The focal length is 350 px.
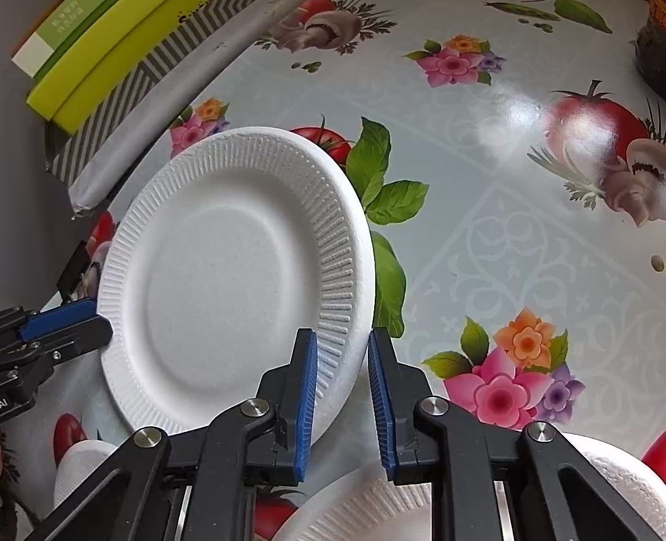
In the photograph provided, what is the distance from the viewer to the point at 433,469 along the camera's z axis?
6.8 centimetres

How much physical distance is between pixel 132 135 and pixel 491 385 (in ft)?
1.144

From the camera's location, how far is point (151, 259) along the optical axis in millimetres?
190

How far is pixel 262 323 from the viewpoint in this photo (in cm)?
15.3

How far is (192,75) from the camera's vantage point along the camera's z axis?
285mm

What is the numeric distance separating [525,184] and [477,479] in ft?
0.414

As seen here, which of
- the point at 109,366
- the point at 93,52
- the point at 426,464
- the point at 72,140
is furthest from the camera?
the point at 72,140

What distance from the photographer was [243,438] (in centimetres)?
7.0

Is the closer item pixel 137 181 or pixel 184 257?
pixel 184 257

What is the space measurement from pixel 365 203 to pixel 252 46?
0.595ft

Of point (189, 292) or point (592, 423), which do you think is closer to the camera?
point (592, 423)

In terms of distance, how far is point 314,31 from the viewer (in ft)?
0.746

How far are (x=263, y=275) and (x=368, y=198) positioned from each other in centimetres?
6.0

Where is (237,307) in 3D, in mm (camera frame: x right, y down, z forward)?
(-44, 18, 160)

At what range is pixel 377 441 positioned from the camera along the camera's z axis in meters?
0.124

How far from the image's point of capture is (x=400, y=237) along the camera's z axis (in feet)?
0.488

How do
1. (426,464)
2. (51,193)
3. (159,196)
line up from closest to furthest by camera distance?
(426,464) → (159,196) → (51,193)

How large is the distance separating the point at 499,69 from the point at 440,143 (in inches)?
2.70

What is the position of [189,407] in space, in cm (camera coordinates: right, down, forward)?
(-7.0, 6.7, 15.3)

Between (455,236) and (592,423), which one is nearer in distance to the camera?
(592,423)

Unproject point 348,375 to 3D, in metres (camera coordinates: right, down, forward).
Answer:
(0.005, 0.038, 0.124)

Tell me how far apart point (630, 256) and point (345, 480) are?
0.146 m

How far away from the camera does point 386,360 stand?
0.102m
